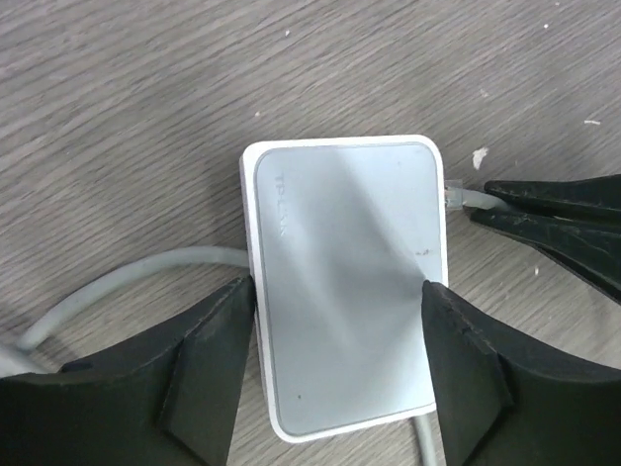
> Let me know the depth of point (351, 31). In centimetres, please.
Estimated at 16.7 centimetres.
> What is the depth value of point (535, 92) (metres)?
The camera is 0.188 metres from point (535, 92).
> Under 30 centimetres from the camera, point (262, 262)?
Yep
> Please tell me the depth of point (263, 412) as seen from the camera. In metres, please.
0.174 metres or so.
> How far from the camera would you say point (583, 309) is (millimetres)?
I'd say 205 millimetres.
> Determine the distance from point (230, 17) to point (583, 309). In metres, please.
Close to 0.210 metres.
